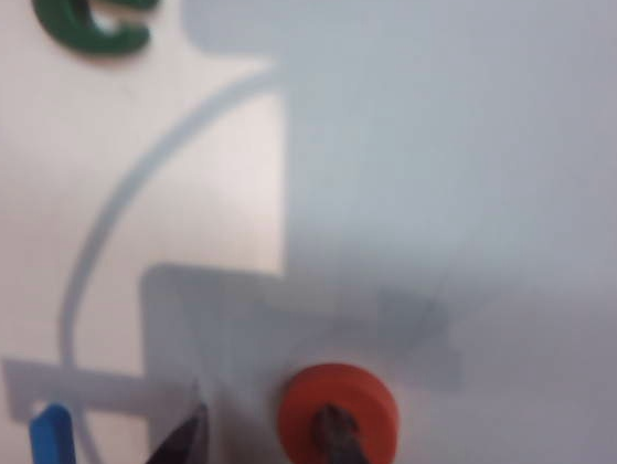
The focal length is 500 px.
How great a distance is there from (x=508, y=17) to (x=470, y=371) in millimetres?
60

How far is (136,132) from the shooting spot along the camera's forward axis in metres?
0.090

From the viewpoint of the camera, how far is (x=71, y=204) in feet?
0.318

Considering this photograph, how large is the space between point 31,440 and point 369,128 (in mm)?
103

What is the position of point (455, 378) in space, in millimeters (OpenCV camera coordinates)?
(27, 27, 93)

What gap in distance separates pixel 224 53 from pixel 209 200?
0.026 meters

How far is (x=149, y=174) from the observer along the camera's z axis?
92mm

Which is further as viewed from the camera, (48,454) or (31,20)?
(48,454)

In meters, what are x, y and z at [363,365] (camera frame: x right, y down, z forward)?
(0.011, 0.025, 0.096)

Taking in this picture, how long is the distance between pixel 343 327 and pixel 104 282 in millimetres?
48

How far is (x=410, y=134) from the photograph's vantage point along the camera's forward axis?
81 millimetres

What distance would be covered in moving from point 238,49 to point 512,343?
0.069 m

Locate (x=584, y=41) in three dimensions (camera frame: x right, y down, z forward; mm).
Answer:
(40, -28, 72)

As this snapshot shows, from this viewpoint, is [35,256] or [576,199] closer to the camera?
[576,199]

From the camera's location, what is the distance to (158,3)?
83 mm

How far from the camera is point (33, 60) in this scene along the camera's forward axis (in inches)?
3.52

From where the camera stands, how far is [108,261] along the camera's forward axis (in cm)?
9.9

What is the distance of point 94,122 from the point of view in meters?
0.091

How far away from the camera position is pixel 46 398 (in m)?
0.113

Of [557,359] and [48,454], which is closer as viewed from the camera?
[557,359]
